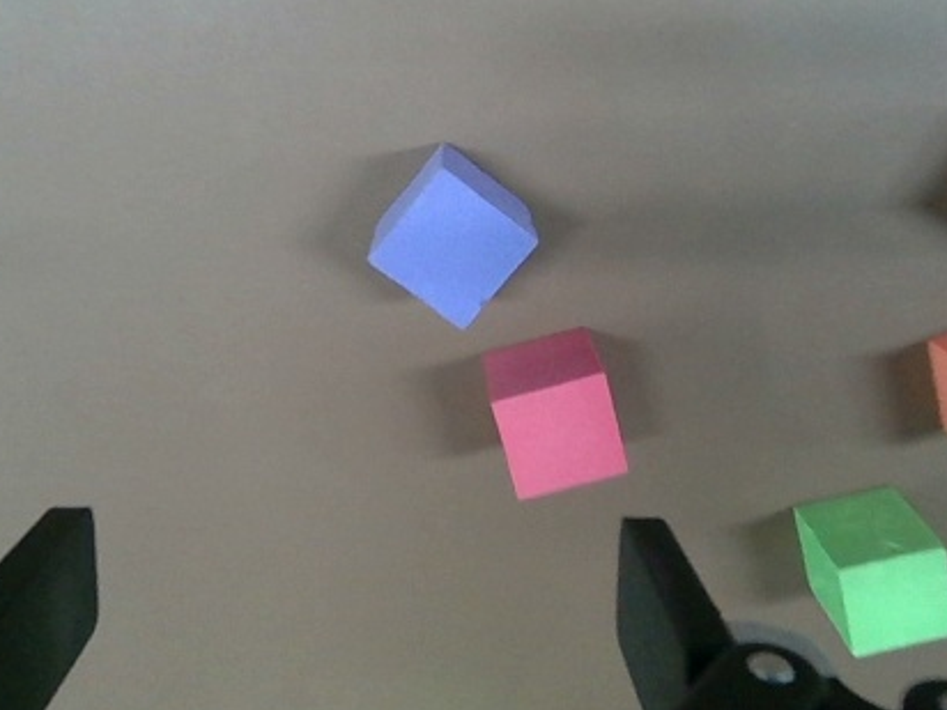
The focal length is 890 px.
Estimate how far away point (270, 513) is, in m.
0.536
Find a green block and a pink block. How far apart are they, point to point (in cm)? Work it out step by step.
Green block: at (879, 573), depth: about 47.9 cm
Pink block: at (548, 382), depth: about 45.4 cm
Offset across the image: about 21.3 cm
Depth offset = 47.9 - 45.4 = 2.5 cm
Distance = sqrt(offset across the image^2 + depth offset^2) = sqrt(21.3^2 + 2.5^2) = 21.4 cm
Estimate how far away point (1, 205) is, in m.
0.482
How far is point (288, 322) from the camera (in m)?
0.502
